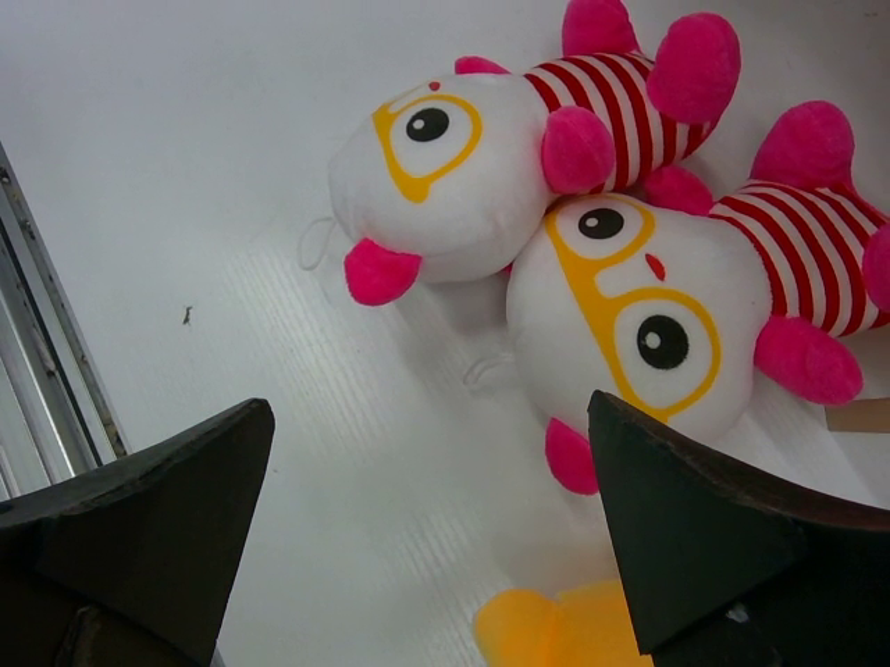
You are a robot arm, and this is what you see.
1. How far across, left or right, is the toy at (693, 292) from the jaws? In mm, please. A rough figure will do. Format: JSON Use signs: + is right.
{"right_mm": 105}
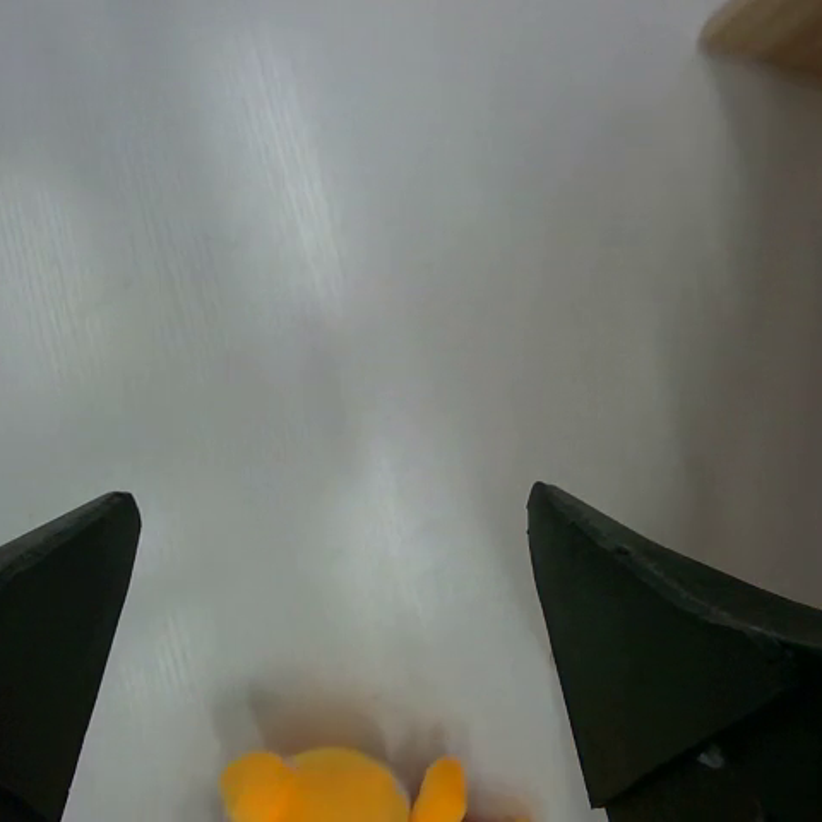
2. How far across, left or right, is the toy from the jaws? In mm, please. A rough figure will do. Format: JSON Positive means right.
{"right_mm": -9}
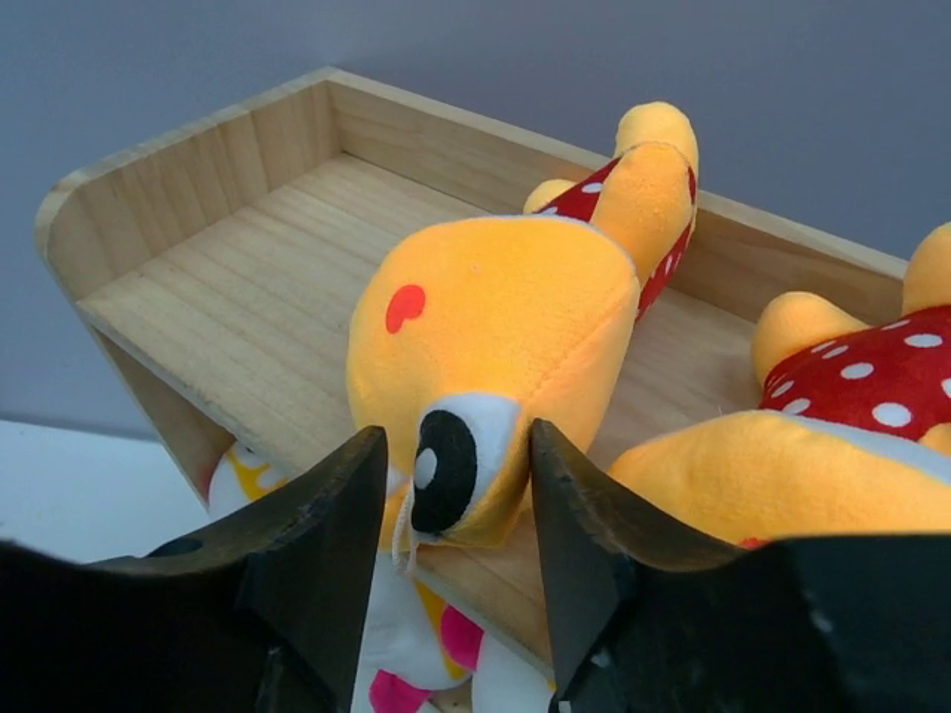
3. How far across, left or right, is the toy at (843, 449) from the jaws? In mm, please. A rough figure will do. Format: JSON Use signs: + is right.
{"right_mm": 76}
